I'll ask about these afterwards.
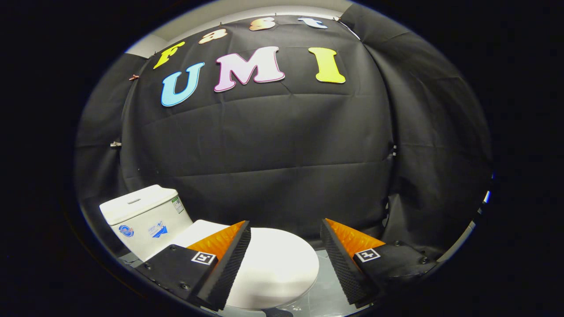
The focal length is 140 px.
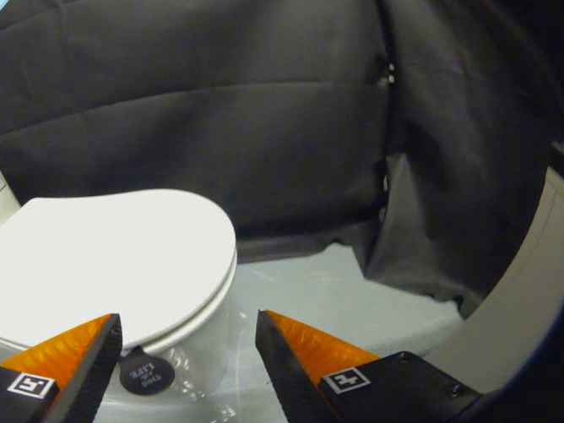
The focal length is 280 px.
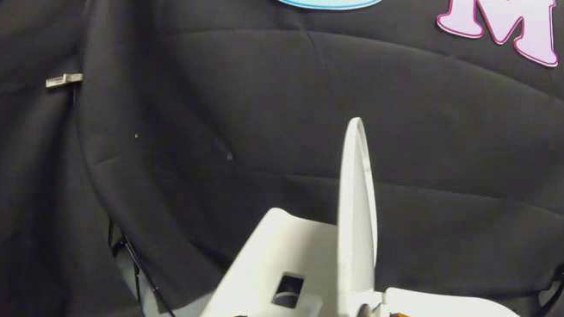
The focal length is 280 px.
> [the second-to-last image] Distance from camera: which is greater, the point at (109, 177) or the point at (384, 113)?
The point at (384, 113)
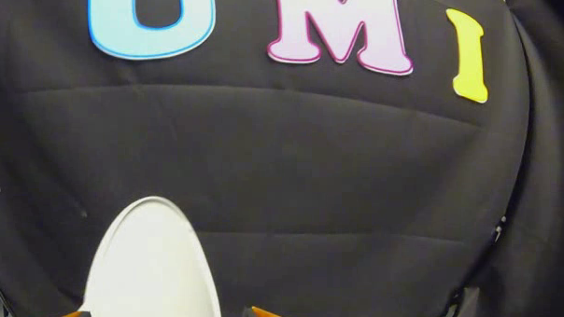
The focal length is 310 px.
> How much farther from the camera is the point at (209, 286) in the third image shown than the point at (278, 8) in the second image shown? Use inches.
16.9 inches
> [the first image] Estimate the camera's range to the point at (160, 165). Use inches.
Roughly 24.3 inches
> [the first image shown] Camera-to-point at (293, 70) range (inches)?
Roughly 22.7 inches
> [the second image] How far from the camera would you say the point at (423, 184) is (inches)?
Roughly 29.3 inches
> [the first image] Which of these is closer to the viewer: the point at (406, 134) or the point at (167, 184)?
The point at (406, 134)
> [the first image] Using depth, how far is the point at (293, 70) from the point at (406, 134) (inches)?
Roughly 26.8 inches
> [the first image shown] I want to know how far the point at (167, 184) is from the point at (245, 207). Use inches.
Roughly 20.1 inches
